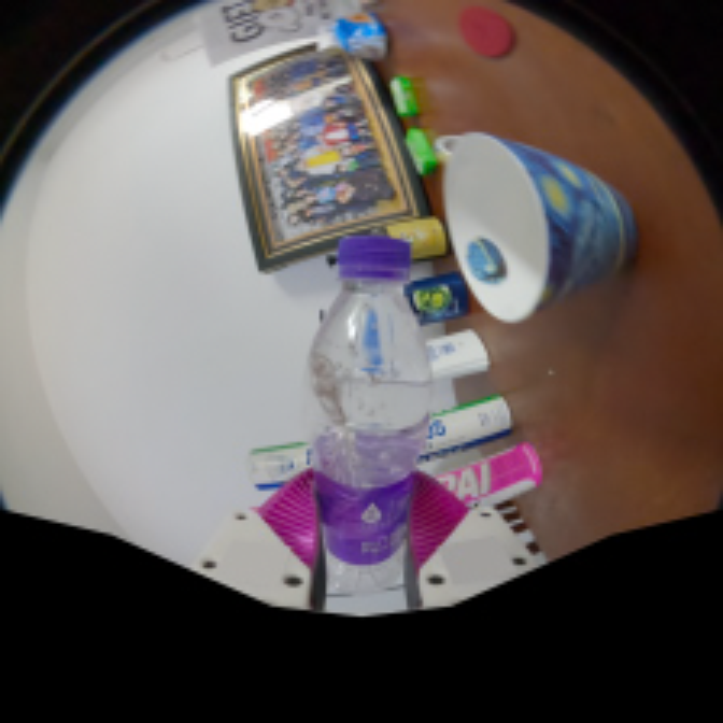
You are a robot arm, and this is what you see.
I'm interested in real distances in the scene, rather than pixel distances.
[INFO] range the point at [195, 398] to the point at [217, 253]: 37.0 cm.
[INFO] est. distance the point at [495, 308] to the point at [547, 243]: 6.5 cm.
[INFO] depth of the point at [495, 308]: 13.7 cm.
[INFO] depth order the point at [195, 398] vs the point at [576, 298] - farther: The point at [195, 398].
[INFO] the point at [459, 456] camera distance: 69.7 cm.
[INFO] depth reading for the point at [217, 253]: 54.1 cm.
